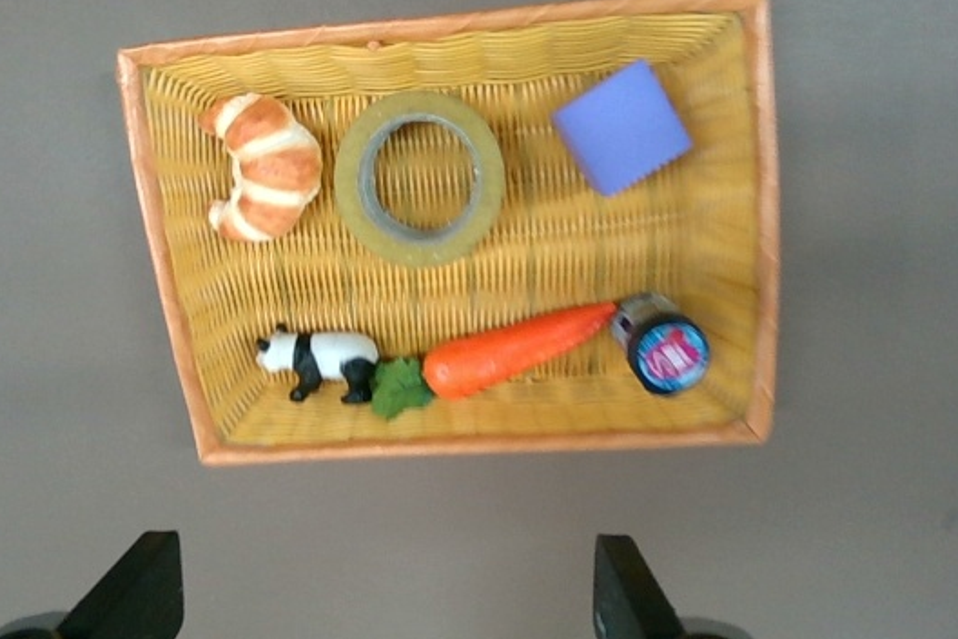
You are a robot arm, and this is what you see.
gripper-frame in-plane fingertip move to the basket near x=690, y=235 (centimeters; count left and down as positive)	-19.0, -8.6
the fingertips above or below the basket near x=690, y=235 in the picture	below
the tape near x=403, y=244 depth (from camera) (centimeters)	46.3
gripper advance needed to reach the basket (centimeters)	33.4
